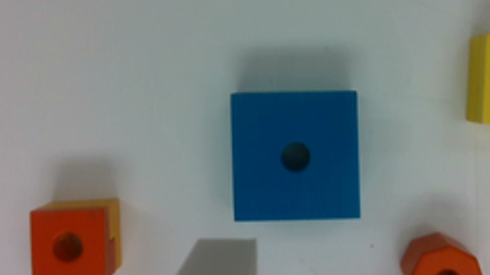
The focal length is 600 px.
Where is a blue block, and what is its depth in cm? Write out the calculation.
Pixel: (296, 140)
Endpoints: (293, 93), (297, 219)
Size in pixels = sqrt((297 - 293)^2 + (219 - 93)^2) = 126 px
Physical size ≈ 6.9 cm
Depth = focal length * physical size / size in pixels = 600 * 6.9 / 126 = 32.9 cm
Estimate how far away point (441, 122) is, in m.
0.356
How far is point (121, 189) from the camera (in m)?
0.358
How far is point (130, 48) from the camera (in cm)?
35.6
